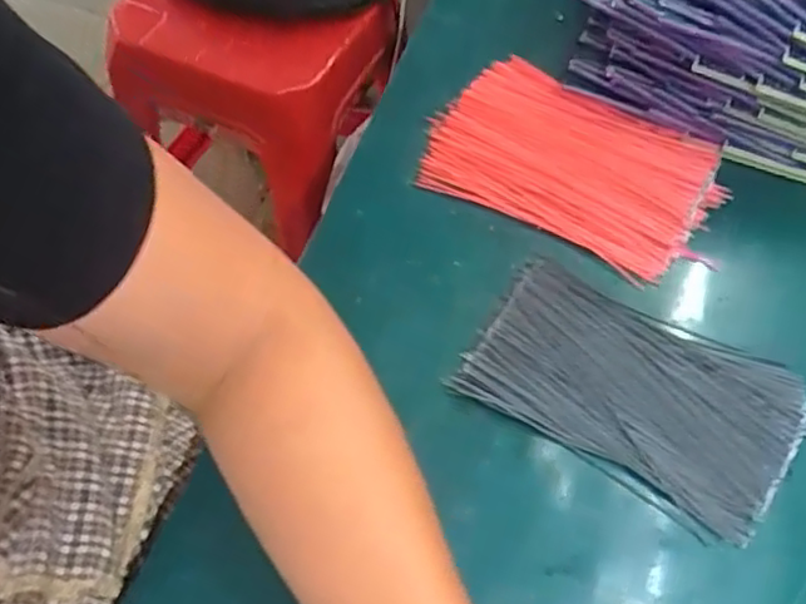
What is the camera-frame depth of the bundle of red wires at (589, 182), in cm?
52.7
